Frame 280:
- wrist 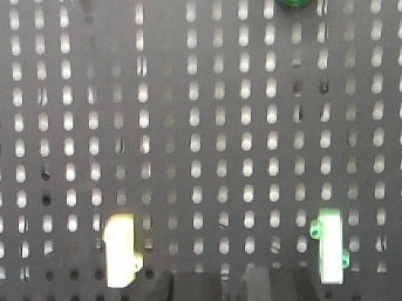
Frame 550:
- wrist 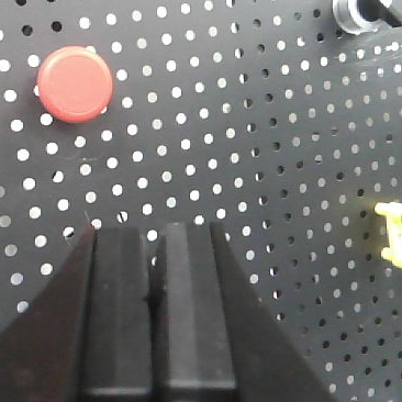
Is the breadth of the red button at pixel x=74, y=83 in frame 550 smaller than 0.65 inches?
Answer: nope
